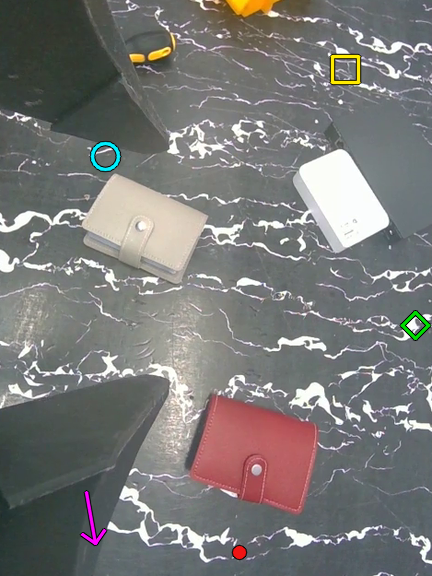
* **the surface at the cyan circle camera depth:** 16.5 inches
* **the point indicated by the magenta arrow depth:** 3.0 inches
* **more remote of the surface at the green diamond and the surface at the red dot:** the surface at the green diamond
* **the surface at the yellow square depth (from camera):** 20.0 inches
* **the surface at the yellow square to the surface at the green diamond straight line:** 13.3 inches
